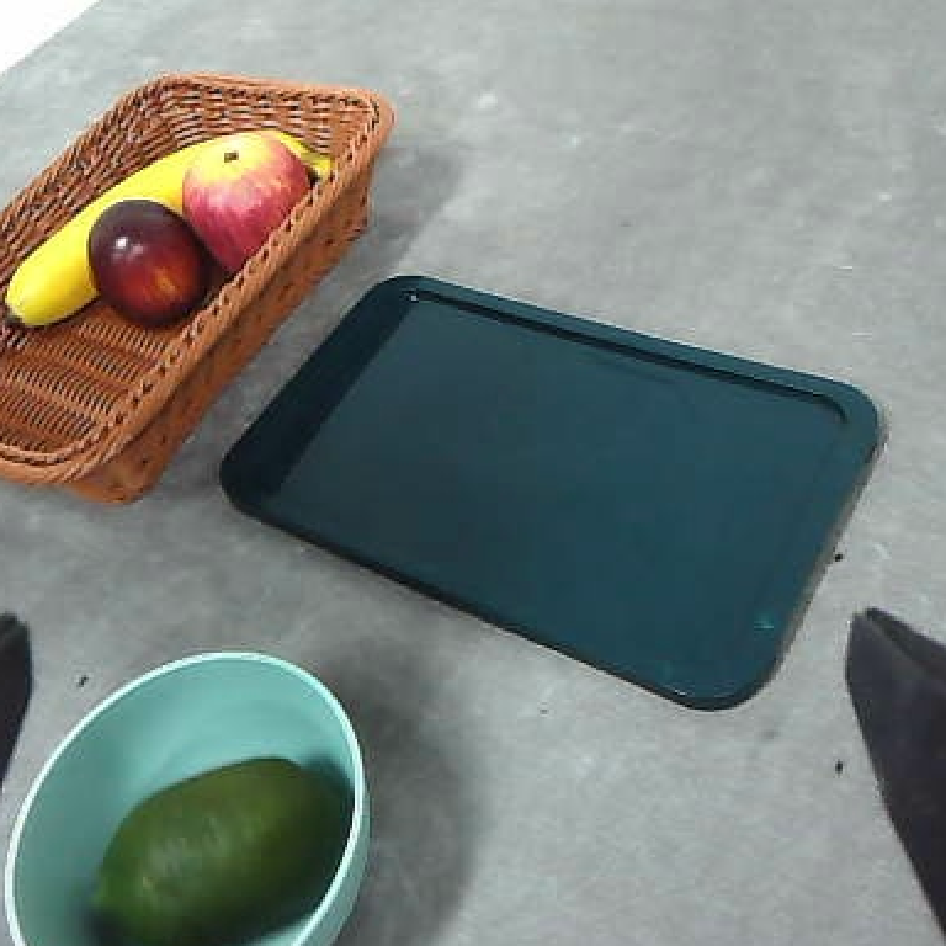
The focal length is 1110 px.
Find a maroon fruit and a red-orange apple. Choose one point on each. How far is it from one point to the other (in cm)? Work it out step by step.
Maroon fruit: pixel (144, 257), depth ~ 57.3 cm
Red-orange apple: pixel (245, 195), depth ~ 57.1 cm
Difference across the image ~ 6.1 cm
Depth difference = 57.3 - 57.1 = 0.2 cm
Distance = sqrt(difference across the image**2 + depth difference**2) = sqrt(6.1**2 + 0.2**2) = 6.1 cm
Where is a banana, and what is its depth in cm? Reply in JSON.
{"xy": [77, 230], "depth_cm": 61.8}
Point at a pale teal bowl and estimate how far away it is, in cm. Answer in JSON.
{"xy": [99, 779], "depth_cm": 39.1}
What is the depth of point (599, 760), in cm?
40.2
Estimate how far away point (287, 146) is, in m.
0.593
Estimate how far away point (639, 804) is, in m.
0.387
